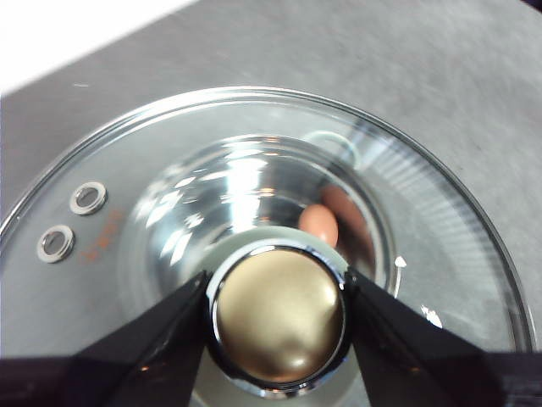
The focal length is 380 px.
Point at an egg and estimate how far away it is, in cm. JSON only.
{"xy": [317, 220], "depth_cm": 41.1}
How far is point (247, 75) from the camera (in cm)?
61.0
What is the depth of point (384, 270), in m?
0.344
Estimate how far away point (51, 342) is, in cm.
40.4
